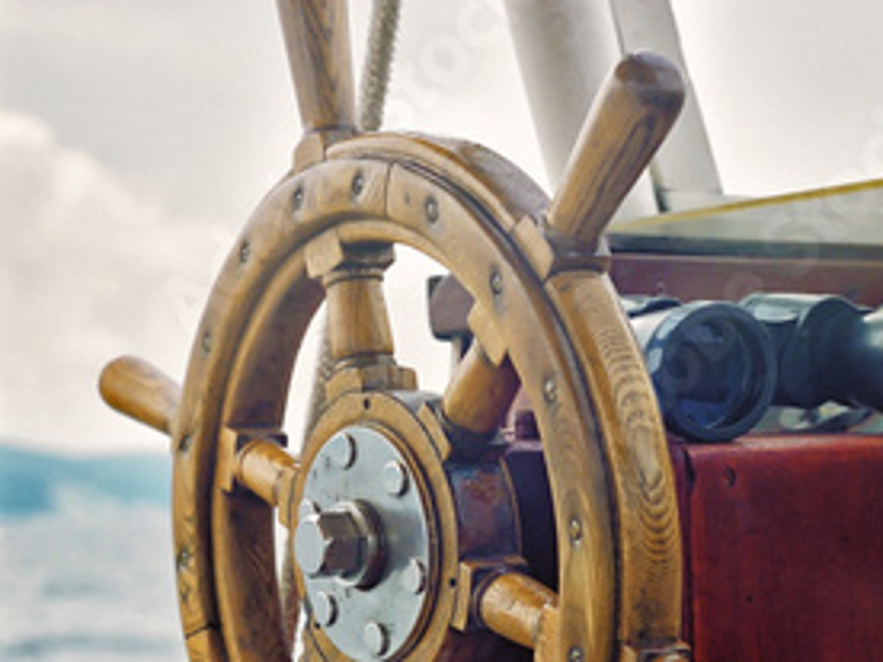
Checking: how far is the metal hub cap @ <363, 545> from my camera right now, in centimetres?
141.4
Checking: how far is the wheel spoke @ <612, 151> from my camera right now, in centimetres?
127.9
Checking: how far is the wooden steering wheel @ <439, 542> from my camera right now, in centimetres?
138.8
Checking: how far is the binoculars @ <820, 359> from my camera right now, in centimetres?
149.0
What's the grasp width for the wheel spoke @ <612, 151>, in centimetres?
3.5
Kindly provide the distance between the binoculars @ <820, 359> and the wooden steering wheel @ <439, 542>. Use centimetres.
25.2
